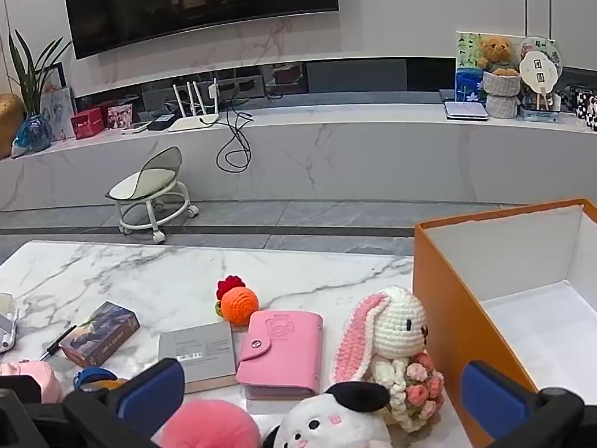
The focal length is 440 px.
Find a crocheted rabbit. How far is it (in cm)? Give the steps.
Location: (382, 347)
Edges: (350, 320), (442, 388)
Size in pixels = √((442 - 350)² + (388 - 320)²) = 114 px
Physical size ≈ 9.2 cm
Depth = focal length · physical size / size in pixels = 440 · 9.2 / 114 = 35.5 cm
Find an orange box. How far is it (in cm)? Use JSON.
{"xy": [548, 292], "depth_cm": 47.0}
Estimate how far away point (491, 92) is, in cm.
140.4
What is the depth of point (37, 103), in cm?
174.9
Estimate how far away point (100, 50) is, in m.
1.587
